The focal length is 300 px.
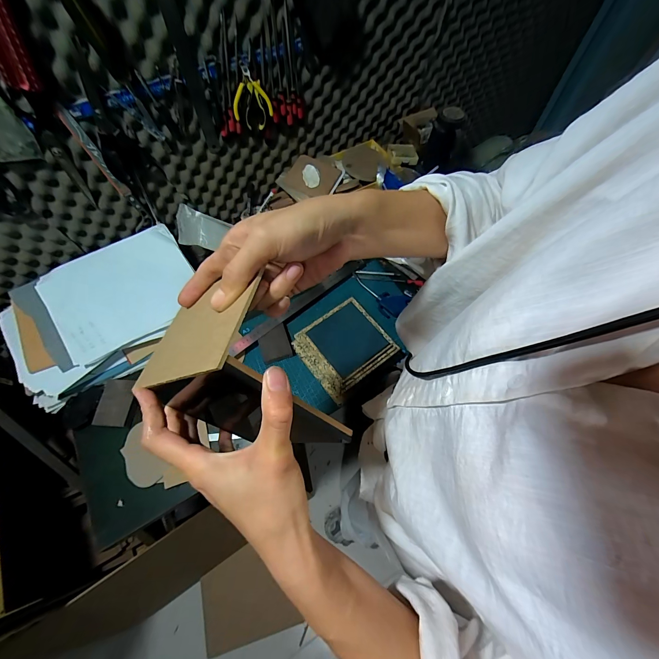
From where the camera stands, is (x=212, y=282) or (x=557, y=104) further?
(x=557, y=104)

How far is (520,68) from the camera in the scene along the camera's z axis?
1077mm

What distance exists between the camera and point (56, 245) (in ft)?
2.130

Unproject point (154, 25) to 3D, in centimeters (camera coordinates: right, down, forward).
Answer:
(-27.5, -47.8, 46.4)

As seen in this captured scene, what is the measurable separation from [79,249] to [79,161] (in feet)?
0.692

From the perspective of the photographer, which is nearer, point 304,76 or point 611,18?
point 304,76

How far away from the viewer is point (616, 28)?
3.479 feet

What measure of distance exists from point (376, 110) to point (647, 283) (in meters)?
0.934

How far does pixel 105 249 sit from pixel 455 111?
36.07 inches

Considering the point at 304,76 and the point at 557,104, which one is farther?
the point at 557,104

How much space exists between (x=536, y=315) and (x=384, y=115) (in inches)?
36.80

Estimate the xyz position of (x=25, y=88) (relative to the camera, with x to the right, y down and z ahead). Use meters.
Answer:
(-0.443, -0.352, 0.431)

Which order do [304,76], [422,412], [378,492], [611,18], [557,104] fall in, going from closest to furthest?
[422,412], [378,492], [304,76], [611,18], [557,104]

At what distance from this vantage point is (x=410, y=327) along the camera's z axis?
417 millimetres

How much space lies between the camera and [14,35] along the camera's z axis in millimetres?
392

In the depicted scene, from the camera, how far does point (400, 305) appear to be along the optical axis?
77.1cm

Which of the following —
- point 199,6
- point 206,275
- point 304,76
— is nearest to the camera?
point 206,275

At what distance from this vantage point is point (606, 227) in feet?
0.514

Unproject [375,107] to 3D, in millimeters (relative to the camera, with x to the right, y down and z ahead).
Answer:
(131, -634, 842)

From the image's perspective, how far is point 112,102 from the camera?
509 millimetres

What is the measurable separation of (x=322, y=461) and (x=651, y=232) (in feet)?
4.455

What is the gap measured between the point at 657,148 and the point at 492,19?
1100 millimetres

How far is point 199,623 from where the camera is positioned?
3.619 ft
